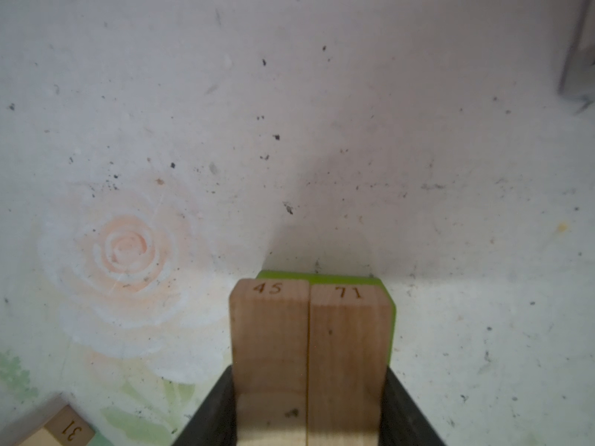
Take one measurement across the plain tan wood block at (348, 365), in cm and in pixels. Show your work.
True size: about 2.4 cm
Edges: (308, 364), (386, 367)
Apparent size = sqrt((386 - 308)^2 + (367 - 364)^2) = 78 px
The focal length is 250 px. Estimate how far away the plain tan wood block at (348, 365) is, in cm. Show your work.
Distance = focal length * true size / apparent size = 250 * 2.4 / 78 = 7.7 cm
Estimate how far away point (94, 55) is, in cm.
11.1
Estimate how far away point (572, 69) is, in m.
0.101
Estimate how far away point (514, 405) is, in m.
0.138
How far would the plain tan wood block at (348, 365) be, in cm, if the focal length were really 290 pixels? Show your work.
Distance = focal length * true size / apparent size = 290 * 2.4 / 78 = 8.9 cm
